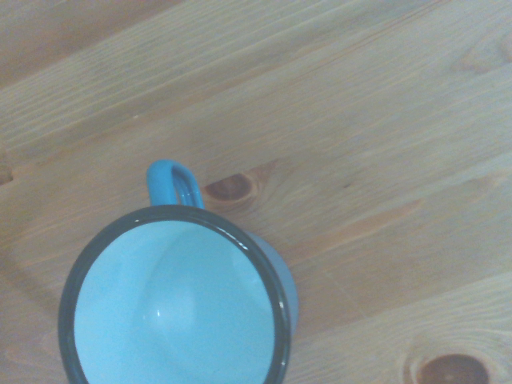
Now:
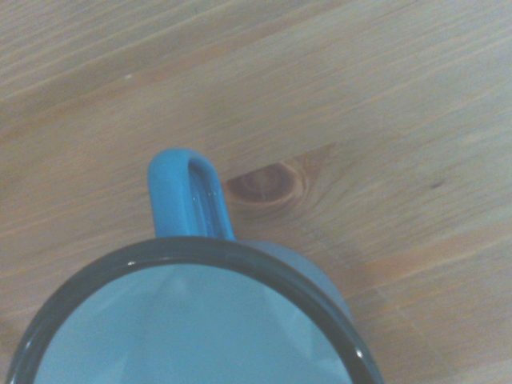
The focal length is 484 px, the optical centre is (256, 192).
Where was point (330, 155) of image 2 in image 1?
[275, 167]
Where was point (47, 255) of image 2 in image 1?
[77, 245]
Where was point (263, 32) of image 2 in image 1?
[228, 85]
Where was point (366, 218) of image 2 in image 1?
[301, 210]
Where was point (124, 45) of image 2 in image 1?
[132, 96]
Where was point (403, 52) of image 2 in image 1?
[322, 96]
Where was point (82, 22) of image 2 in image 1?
[103, 81]
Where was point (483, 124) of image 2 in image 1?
[376, 143]
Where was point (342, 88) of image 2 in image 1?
[282, 121]
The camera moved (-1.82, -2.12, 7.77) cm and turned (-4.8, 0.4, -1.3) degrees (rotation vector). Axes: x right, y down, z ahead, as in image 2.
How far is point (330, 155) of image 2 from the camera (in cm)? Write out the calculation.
Same point in image 1: (275, 167)
Lens distortion: small
Without the rotation = (275, 167) rotated by (4.8, -0.4, 1.3) degrees = (273, 126)
Shift in x = 273 - 330 = -57 px
Pixels from centre = 273 - 256 = 17 px
Depth = (focal length * move right - pixels from centre * move ahead) / shift = (484 * (-1.82) - 17 * 7.77) / (-57) = (-880.88 - 132.09) / (-57) = -1012.97 / (-57) = 17.8 cm
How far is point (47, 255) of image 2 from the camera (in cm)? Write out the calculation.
Same point in image 1: (77, 245)
Lens distortion: small
Without the rotation = (77, 245) rotated by (4.8, -0.4, 1.3) degrees = (73, 200)
Shift in y = 200 - 255 = -55 px
Pixels from centre = 200 - 192 = 8 px
Depth = (focal length * move down - pixels from centre * move ahead) / shift = (484 * (-2.12) - 8 * 7.77) / (-55) = (-1026.08 - 62.16) / (-55) = -1088.24 / (-55) = 19.8 cm
